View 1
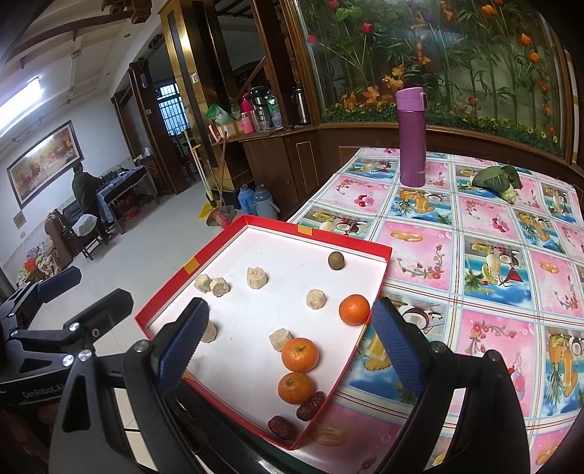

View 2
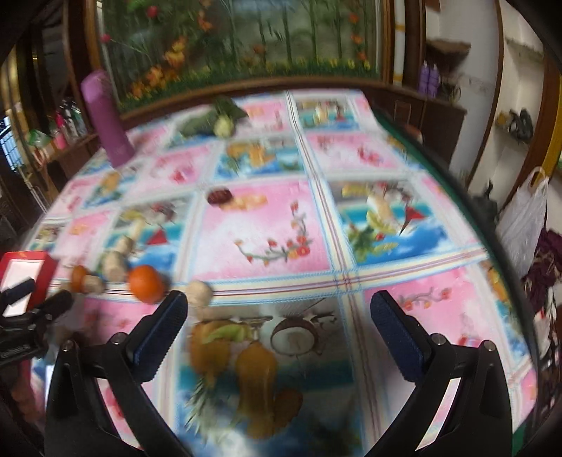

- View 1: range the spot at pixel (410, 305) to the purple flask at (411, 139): 34 cm
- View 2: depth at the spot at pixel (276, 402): 11 cm
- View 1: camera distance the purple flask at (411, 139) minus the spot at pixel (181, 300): 9 cm
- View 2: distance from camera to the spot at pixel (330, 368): 12 cm
